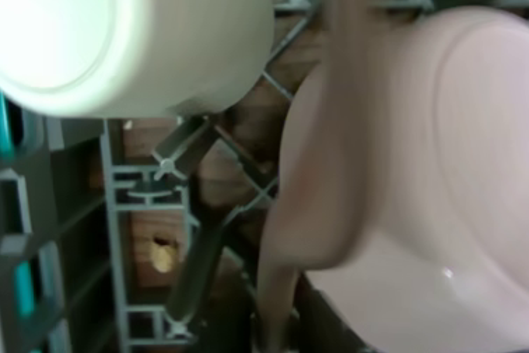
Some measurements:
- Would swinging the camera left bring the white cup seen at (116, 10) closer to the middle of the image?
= yes
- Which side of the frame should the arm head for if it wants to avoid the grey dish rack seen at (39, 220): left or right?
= right
